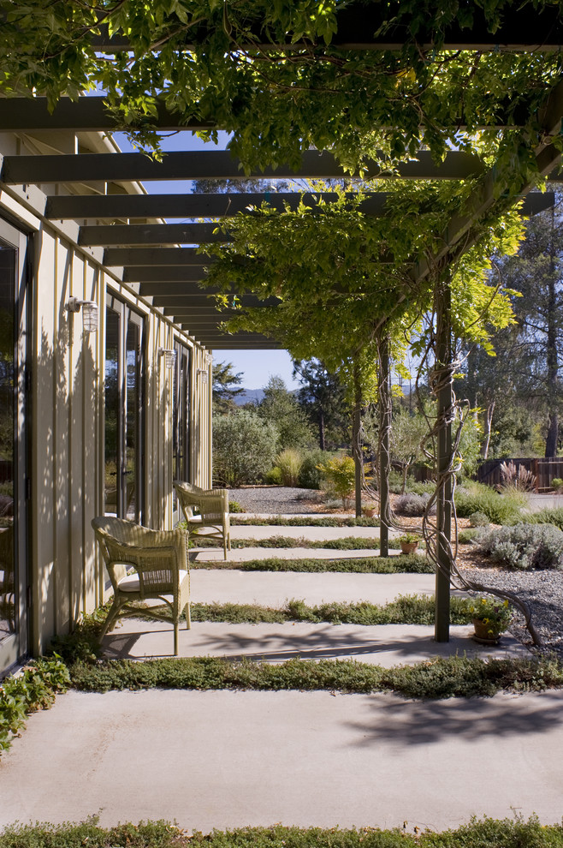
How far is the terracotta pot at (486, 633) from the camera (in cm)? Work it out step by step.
Endpoints: (473, 635), (500, 634)
True size ≈ 18.3 cm
Apparent size = √((500 - 473)² + (635 - 634)²) = 27 px
Focal length ≈ 640 px
Depth = focal length · true size / apparent size = 640 · 18.3 / 27 = 433.8 cm
